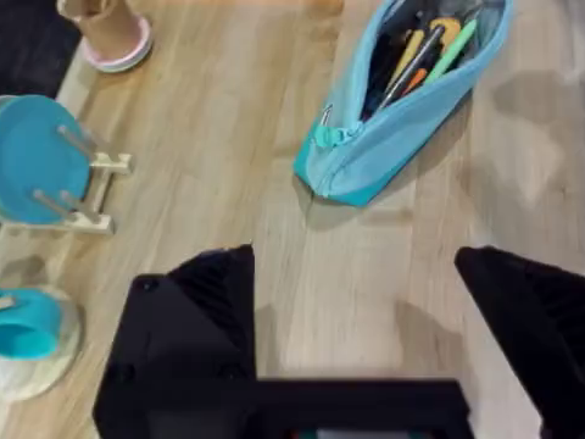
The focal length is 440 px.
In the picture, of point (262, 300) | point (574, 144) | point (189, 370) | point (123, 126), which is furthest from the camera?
point (123, 126)

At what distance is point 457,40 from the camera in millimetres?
404

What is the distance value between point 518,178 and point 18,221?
1.440 feet

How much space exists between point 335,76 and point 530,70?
0.185 m

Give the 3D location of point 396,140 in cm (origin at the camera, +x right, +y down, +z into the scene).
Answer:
(8.9, -6.7, 39.1)

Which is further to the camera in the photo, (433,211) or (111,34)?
(111,34)

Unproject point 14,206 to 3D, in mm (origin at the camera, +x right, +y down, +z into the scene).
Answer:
(-234, -11, 356)

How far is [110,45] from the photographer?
473 millimetres

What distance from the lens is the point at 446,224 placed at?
1.293 feet

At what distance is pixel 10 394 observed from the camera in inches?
14.07

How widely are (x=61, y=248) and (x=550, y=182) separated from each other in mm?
452

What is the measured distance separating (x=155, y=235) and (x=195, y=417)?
0.342m

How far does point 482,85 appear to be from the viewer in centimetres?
44.7

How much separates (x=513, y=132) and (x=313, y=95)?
0.190 metres

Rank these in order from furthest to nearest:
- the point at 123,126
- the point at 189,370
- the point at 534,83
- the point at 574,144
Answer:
1. the point at 123,126
2. the point at 534,83
3. the point at 574,144
4. the point at 189,370

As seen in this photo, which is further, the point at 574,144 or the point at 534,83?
the point at 534,83

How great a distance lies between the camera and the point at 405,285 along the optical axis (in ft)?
1.232

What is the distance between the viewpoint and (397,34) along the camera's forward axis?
0.447 metres

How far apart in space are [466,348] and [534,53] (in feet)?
0.979

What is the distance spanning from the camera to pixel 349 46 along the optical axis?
1.581ft

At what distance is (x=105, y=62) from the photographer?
48.4 centimetres

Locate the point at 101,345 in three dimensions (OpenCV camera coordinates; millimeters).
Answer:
(-168, 111, 377)

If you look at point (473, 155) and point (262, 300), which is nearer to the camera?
point (262, 300)
